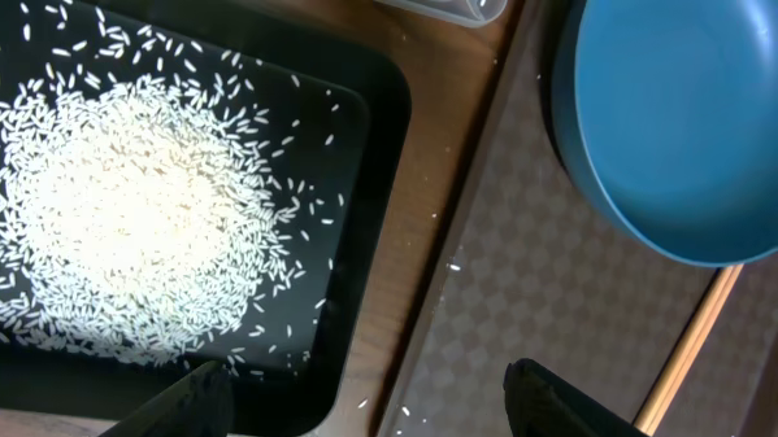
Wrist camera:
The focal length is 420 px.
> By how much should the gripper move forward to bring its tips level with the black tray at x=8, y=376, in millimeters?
74 mm.
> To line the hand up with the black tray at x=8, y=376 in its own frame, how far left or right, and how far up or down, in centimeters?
Left by 16.6 cm; down by 7.3 cm.
